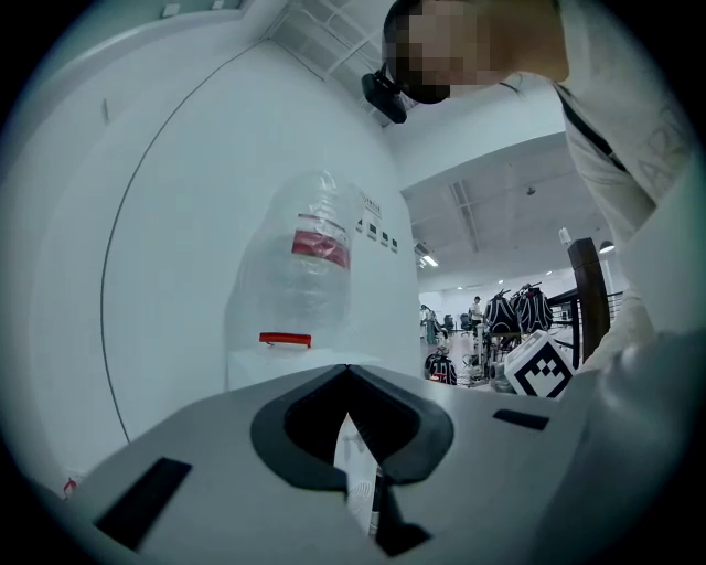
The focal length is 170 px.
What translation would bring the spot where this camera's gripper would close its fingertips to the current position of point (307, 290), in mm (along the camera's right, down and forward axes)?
(-106, -35, 248)

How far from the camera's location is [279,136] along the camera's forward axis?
54.3cm

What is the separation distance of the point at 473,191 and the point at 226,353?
4.31m

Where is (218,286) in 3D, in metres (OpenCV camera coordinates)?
(-0.361, 0.011, 0.383)

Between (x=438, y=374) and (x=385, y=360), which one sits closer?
(x=385, y=360)

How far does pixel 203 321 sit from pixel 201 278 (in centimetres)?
11.3

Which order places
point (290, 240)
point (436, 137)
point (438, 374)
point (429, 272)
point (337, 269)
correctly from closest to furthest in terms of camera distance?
point (290, 240), point (337, 269), point (436, 137), point (438, 374), point (429, 272)

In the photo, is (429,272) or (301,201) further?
(429,272)

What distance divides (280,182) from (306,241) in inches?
15.51

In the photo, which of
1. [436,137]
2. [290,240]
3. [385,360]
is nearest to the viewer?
[290,240]

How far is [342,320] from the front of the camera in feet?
1.39

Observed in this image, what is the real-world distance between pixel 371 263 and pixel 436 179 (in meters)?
1.23

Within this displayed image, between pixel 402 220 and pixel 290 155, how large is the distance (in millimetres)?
1029

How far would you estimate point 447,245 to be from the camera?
4713 mm

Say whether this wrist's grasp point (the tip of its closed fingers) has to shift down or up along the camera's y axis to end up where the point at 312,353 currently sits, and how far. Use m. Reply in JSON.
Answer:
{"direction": "down", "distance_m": 0.113}

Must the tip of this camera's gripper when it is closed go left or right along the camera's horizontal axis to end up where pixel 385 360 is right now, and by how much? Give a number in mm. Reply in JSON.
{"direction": "right", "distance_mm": 194}

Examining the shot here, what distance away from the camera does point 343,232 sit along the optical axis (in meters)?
0.40

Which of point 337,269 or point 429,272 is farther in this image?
point 429,272

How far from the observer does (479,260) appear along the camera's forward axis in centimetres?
479.9

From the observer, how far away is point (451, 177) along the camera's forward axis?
1.30m

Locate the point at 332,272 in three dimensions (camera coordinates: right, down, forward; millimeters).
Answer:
(-45, -24, 386)

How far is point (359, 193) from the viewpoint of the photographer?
48.0 centimetres

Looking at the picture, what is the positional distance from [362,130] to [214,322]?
1580mm

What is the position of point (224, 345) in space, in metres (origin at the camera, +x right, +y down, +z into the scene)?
(-0.346, 0.173, 0.372)

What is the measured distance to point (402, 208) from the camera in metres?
1.39

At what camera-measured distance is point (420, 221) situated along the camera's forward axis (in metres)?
3.87

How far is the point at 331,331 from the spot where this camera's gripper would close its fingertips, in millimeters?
299
